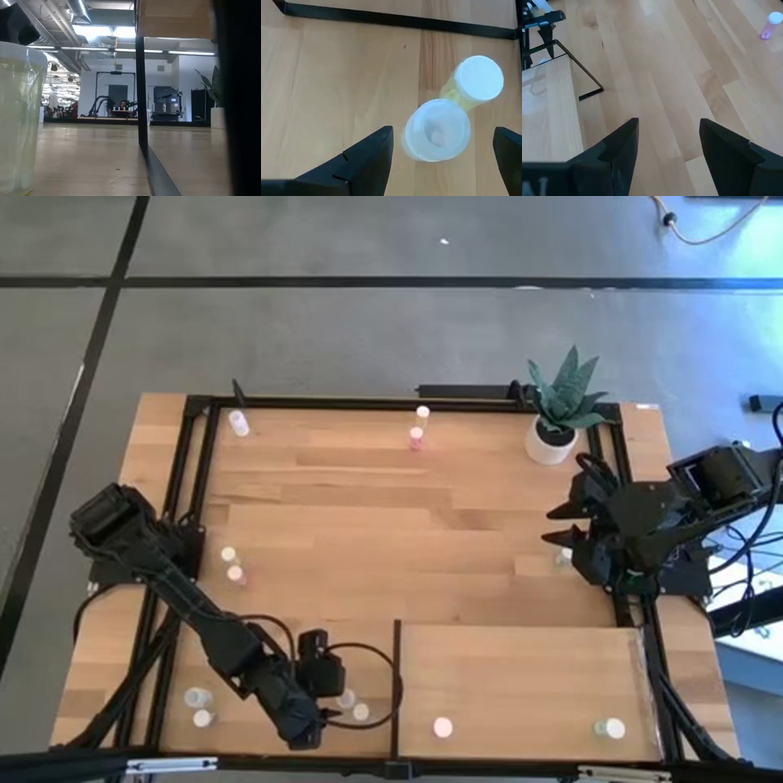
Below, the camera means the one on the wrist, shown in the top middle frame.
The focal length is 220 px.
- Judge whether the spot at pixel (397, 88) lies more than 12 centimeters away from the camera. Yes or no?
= Yes
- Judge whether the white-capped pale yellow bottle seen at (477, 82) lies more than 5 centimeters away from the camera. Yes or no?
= Yes
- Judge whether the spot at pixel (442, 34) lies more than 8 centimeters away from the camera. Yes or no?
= Yes
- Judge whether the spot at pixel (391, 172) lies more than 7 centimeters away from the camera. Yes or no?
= Yes
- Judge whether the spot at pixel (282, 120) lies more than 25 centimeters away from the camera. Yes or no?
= No
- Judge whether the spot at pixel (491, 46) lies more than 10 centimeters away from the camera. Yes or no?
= Yes
